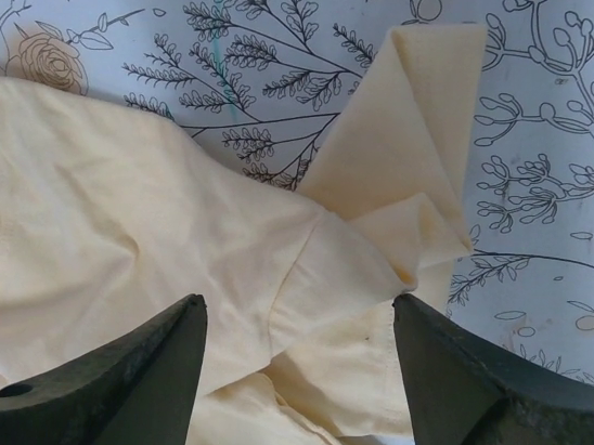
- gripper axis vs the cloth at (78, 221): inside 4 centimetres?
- No
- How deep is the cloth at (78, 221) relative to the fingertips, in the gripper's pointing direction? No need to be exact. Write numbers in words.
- Six centimetres
